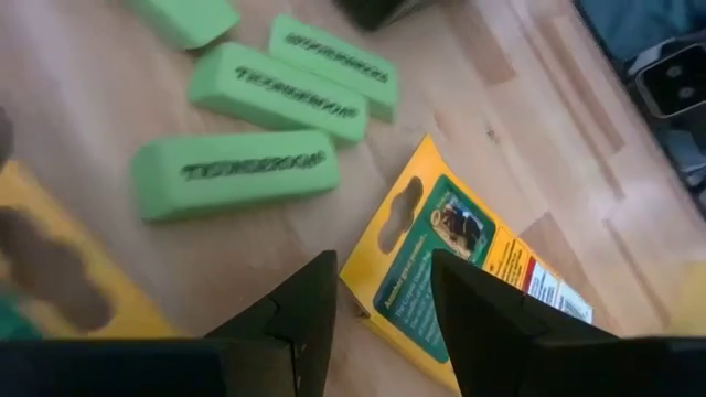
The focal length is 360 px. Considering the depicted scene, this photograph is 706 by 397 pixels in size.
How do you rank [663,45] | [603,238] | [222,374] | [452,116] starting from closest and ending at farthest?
[222,374], [452,116], [603,238], [663,45]

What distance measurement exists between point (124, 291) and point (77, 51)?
0.228 feet

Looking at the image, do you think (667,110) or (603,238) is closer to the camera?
(603,238)

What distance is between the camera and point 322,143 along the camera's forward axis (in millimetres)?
118

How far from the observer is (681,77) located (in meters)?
0.268

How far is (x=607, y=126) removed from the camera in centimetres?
24.9

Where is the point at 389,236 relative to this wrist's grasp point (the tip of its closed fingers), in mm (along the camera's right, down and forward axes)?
(2, -7, 12)

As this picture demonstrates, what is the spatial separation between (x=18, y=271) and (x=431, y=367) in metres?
0.112

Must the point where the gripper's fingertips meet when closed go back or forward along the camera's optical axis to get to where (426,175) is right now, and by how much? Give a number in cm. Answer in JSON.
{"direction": "forward", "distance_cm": 2.7}

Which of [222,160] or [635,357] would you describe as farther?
[222,160]

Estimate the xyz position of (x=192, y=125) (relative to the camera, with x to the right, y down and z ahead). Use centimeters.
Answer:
(-5.0, -2.4, 10.9)

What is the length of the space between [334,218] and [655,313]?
0.677 ft

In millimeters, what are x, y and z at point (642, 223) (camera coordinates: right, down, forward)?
(187, 14, 231)

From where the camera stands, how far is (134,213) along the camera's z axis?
9.5cm

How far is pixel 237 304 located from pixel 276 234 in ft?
0.078

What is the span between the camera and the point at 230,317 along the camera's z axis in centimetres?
9.8

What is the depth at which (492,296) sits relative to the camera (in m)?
0.074

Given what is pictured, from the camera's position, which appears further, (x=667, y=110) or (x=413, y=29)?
(x=667, y=110)

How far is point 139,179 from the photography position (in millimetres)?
93

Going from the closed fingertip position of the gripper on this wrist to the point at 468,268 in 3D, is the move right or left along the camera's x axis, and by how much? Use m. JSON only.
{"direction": "right", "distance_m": 0.019}

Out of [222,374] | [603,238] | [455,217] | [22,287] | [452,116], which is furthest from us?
[603,238]

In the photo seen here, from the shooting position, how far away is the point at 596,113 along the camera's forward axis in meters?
0.247

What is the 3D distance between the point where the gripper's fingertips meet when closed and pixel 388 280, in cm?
0.9

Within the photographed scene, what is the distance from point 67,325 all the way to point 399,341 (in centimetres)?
8.6

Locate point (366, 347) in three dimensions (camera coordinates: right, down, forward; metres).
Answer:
(0.004, 0.047, 0.115)

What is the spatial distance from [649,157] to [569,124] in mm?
98

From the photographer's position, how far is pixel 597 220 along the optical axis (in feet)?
0.674
